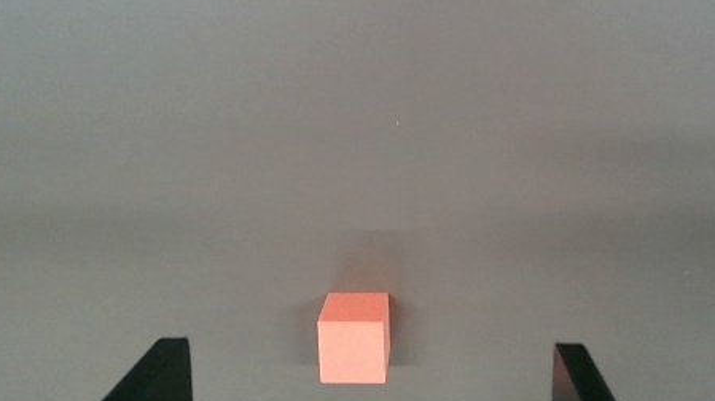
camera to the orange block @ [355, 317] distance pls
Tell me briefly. Along the camera's viewing axis, the orange block @ [355, 317] is 56.7 centimetres out.
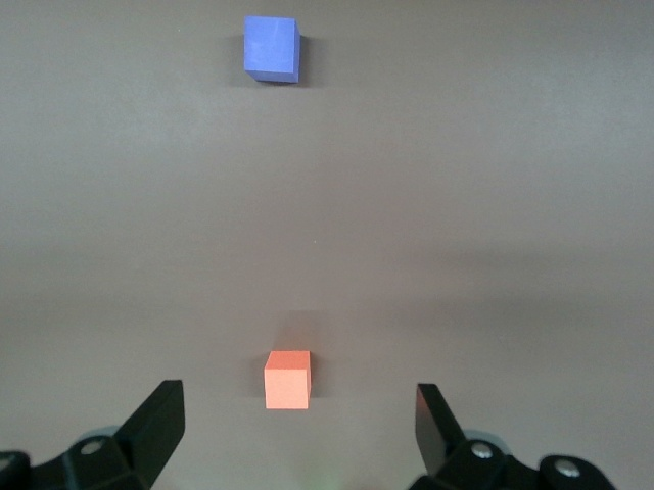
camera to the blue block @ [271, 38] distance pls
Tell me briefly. Along the camera's viewing axis, the blue block @ [271, 38] is 46.4 centimetres out.
